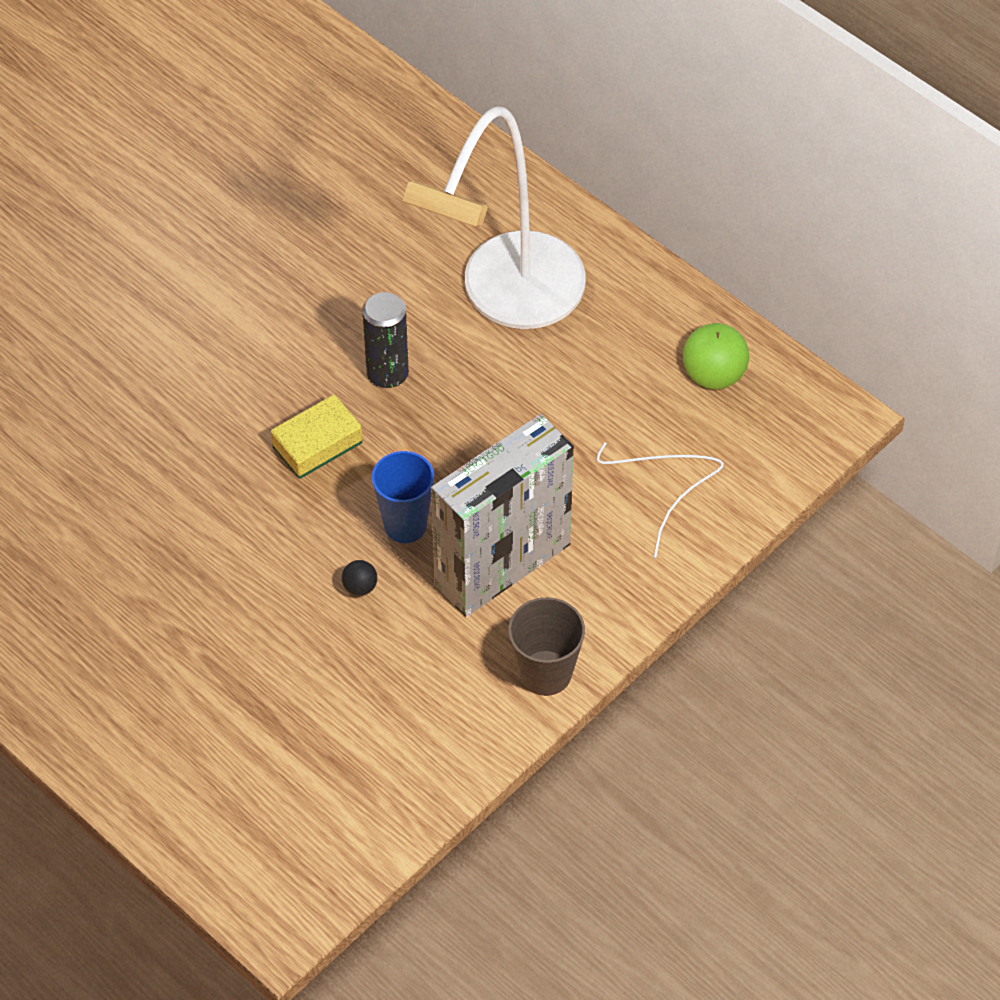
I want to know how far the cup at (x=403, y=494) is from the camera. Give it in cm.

~342 centimetres

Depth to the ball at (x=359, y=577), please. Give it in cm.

~334 centimetres

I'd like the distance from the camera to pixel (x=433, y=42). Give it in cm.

~443 centimetres

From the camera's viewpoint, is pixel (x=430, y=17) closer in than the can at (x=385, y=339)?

no

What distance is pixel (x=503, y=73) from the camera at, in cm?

~434 centimetres

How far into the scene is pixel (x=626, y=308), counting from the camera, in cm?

~362 centimetres

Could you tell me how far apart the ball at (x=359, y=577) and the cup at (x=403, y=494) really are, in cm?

~13 centimetres

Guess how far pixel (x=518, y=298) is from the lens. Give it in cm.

~360 centimetres

